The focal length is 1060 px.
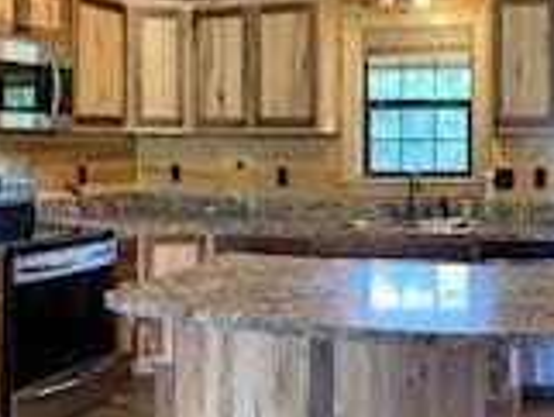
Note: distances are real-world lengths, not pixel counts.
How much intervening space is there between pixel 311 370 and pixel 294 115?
2.69 m

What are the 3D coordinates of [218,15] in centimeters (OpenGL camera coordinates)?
(-26, 99, -574)

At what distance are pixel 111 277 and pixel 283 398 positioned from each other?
2284 millimetres

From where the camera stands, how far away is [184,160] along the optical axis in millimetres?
6226

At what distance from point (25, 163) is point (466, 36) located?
2.32 metres

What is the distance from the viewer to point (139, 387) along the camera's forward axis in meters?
5.36

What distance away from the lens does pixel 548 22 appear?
5025 millimetres

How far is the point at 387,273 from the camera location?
3.50 m

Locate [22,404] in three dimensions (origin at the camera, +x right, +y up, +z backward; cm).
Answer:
(-97, -79, -453)

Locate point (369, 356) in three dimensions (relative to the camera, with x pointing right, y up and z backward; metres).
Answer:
(0.27, -0.41, -2.96)

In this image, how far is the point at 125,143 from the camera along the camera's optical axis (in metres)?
6.29

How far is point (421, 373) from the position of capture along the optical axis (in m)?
2.89

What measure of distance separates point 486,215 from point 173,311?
2.74 meters

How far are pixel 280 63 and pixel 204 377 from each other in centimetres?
264

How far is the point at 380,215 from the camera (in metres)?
5.53

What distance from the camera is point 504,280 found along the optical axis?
3.24 metres

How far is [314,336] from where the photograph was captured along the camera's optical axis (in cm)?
267
